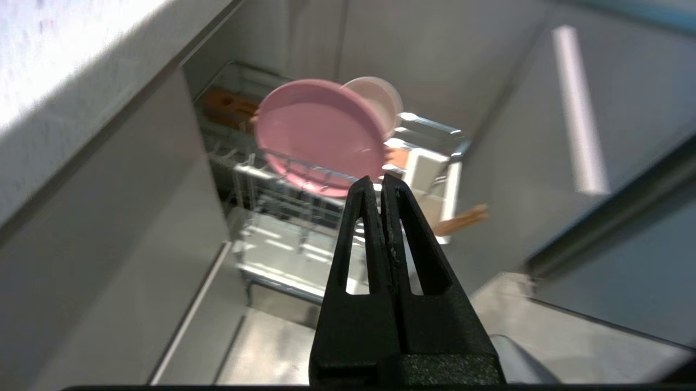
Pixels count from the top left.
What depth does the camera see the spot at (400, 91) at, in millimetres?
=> 675 millimetres
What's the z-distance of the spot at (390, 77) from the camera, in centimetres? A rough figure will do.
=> 66 centimetres
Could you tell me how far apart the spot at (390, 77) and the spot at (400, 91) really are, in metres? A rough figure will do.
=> 0.03 metres
